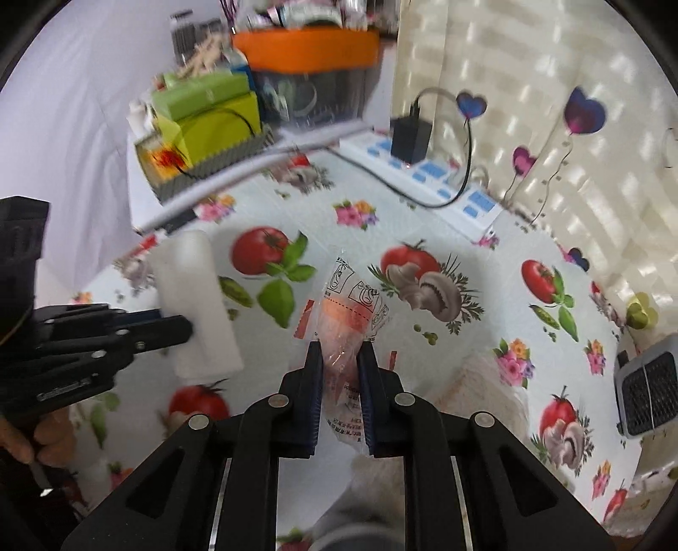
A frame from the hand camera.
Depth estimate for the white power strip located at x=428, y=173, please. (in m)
approximately 0.327 m
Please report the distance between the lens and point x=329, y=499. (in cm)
approximately 14.9 cm
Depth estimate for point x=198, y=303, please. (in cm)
approximately 15.4 cm
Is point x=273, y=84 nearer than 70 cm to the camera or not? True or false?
true
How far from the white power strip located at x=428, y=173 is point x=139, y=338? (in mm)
approximately 371 mm
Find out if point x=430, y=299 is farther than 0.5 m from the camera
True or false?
false
